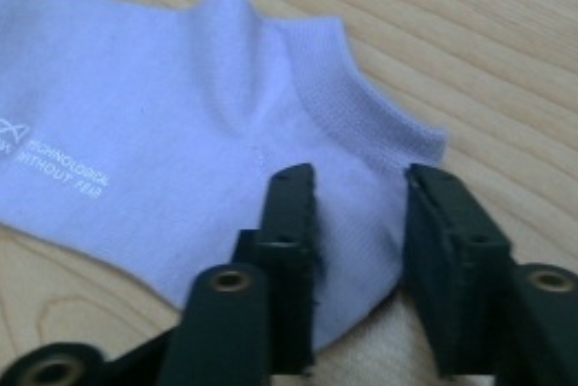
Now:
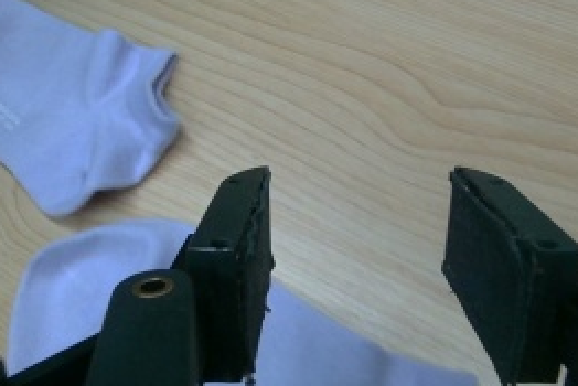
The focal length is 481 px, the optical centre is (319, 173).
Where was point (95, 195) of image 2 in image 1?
hidden
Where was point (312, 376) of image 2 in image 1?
out of view
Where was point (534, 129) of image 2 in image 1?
out of view
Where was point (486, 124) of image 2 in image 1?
out of view
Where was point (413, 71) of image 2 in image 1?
out of view
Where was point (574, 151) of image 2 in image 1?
out of view
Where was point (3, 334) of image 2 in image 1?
out of view
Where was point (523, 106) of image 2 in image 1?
out of view
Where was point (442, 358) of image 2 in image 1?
out of view
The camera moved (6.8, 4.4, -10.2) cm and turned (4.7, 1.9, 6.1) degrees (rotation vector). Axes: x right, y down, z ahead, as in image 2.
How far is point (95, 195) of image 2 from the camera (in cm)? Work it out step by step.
Same point in image 1: hidden, so can't triangulate
Depth by eye ~ 20.1 cm
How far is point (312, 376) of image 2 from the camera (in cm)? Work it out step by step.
Same point in image 1: out of view, so can't triangulate
Depth by eye ~ 14.7 cm
